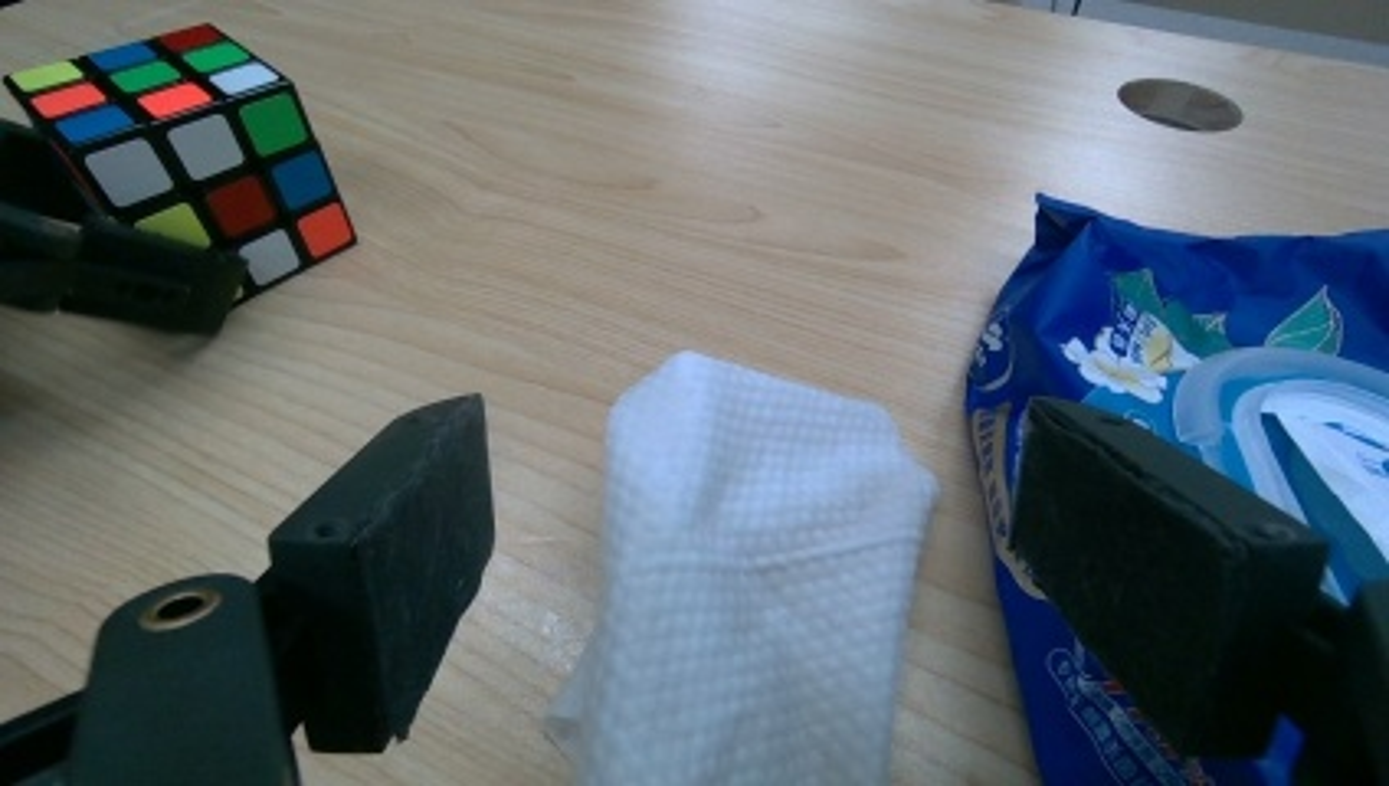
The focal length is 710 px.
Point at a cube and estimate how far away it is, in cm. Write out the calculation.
Position in the image: (171, 116)
Endpoints: (98, 201), (300, 100)
Span in the image = √((300 - 98)² + (201 - 100)²) = 226 px
True span ≈ 5.6 cm
Depth = focal length × true span / span in the image = 710 × 5.6 / 226 = 17.6 cm
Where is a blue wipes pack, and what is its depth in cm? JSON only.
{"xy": [1213, 335], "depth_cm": 19.1}
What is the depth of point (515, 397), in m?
0.192
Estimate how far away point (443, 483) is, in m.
0.082
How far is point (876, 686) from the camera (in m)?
0.134
